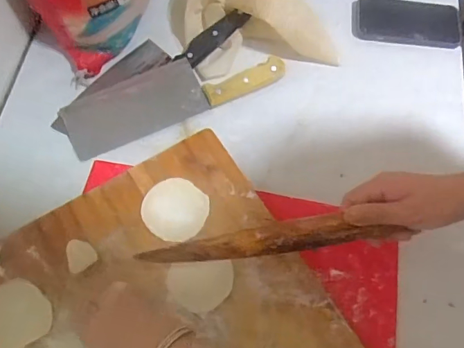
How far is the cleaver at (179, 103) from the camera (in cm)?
56.3
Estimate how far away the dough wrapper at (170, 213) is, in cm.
48.3
